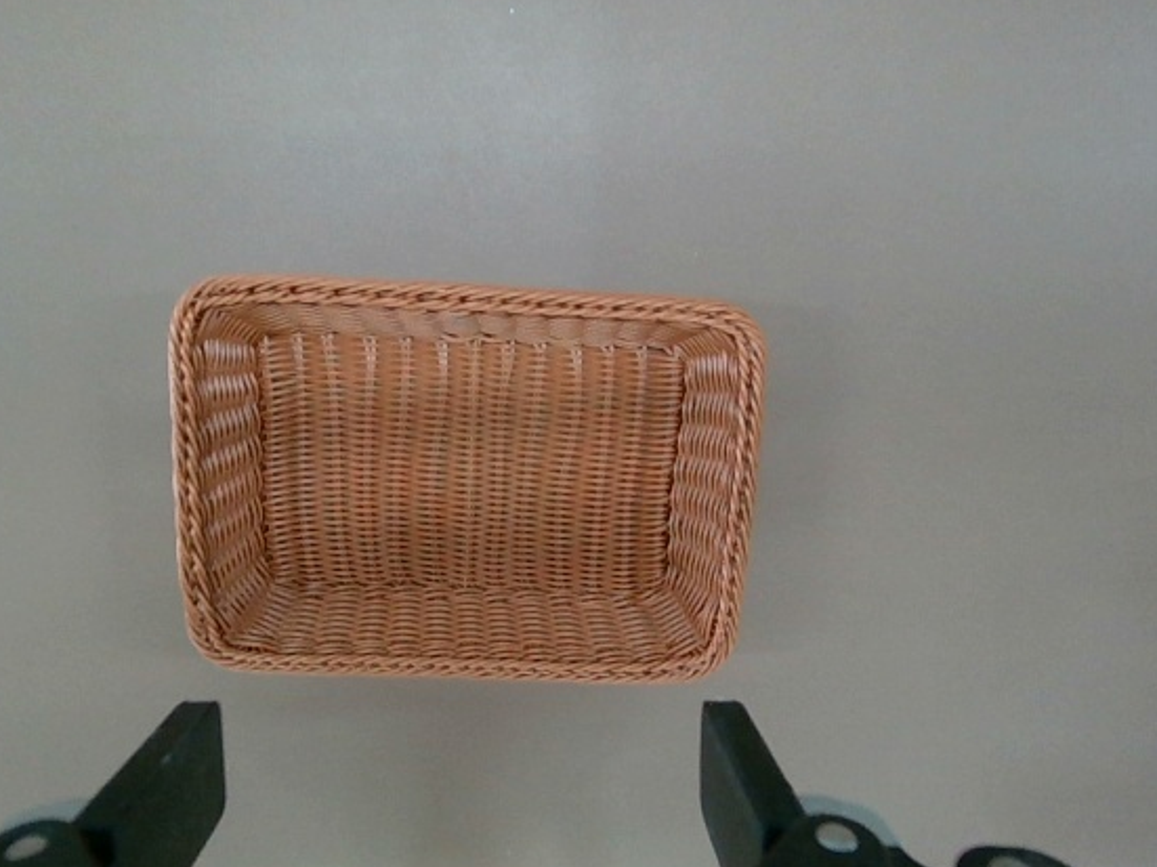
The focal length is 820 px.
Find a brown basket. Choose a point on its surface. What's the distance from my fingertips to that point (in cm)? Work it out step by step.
Where the fingertips would meet: at (463, 719), depth: about 16.4 cm
Brown basket: at (439, 477), depth: about 53.9 cm
Ahead = object depth - fingertip depth = 53.9 - 16.4 = 37.5 cm
Right of the fingertips: about -3.9 cm
Down from the fingertips: about -1.9 cm
Distance = sqrt(ahead^2 + right^2 + down^2) = sqrt(37.5^2 + (-3.9)^2 + (-1.9)^2) = 37.8 cm
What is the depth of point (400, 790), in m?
0.591
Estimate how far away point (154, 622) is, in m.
0.556
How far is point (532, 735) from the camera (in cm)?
58.6
